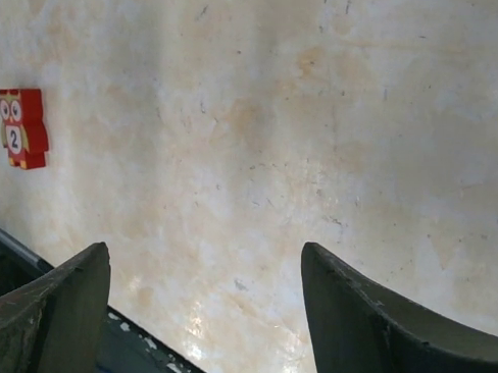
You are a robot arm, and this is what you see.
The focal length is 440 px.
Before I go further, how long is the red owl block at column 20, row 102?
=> From one end to the other, the red owl block at column 20, row 102 is roughly 69 mm.
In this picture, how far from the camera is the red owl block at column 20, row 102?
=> The red owl block at column 20, row 102 lies at roughly 371 mm from the camera.
